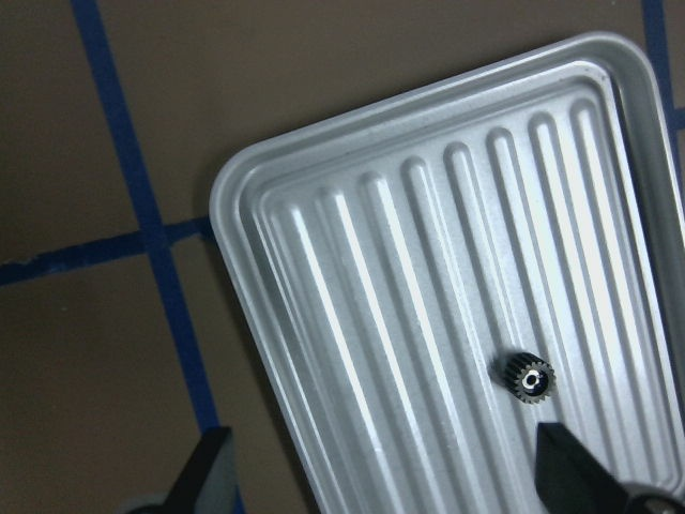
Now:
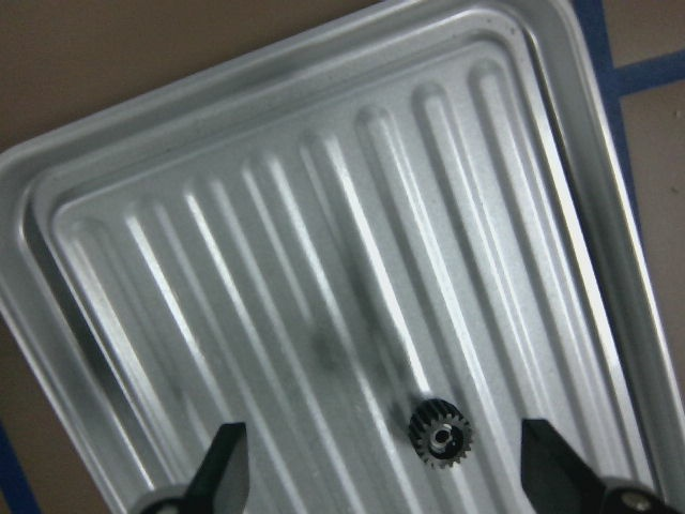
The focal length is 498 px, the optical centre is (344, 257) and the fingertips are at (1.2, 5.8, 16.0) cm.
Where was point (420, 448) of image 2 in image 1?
[516, 386]
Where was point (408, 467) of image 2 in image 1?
[500, 404]
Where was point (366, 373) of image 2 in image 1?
[475, 329]
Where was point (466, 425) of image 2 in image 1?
[551, 371]
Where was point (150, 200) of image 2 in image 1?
[331, 189]
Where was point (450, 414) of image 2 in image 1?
[540, 362]
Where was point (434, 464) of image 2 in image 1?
[525, 399]
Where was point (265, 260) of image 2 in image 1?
[410, 239]
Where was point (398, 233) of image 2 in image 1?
[509, 223]
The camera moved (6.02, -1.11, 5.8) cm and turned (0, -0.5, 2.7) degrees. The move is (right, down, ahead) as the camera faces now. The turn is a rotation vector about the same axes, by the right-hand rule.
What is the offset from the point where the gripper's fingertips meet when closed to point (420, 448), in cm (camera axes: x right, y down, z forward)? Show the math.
Match in image 1: (516, 386)
Lens distortion: small
Without the rotation = (516, 386) rotated by (0, 0.5, -2.7) degrees = (527, 378)
Disparity in x = 527 - 420 = 107 px
Pixels from centre = 527 - 344 = 183 px
Depth = (focal length * move right - pixels from centre * move ahead) / disparity = (498 * 6.02 - 183 * 5.8) / 107 = (2997.96 - 1061.4) / 107 = 1936.56 / 107 = 18.1 cm
Right of the camera = (x - centre x) * depth / focal length = (420 - 344) * 18.1 / 498 = 2.8 cm
Down from the camera = (y - centre y) * depth / focal length = (448 - 257) * 18.1 / 498 = 6.9 cm
From the fingertips = (right, down, depth) - fingertips = (2.8, 6.9, 18.1) - (1.2, 5.8, 16.0) = (1.6, 1.1, 2.1) cm
If I closed now, would that point be between the fingertips? no
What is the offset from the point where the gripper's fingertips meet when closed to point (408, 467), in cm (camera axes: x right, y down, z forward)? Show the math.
Match in image 1: (500, 404)
Lens distortion: small
Without the rotation = (500, 404) rotated by (0, 0.5, -2.7) degrees = (512, 397)
Disparity in x = 512 - 408 = 104 px
Pixels from centre = 512 - 344 = 168 px
Depth = (focal length * move right - pixels from centre * move ahead) / disparity = (498 * 6.02 - 168 * 5.8) / 104 = (2997.96 - 974.4) / 104 = 2023.56 / 104 = 19.5 cm
Right of the camera = (x - centre x) * depth / focal length = (408 - 344) * 19.5 / 498 = 2.5 cm
Down from the camera = (y - centre y) * depth / focal length = (467 - 257) * 19.5 / 498 = 8.2 cm
From the fingertips = (right, down, depth) - fingertips = (2.5, 8.2, 19.5) - (1.2, 5.8, 16.0) = (1.3, 2.4, 3.5) cm
If I closed now, would that point be between the fingertips? no
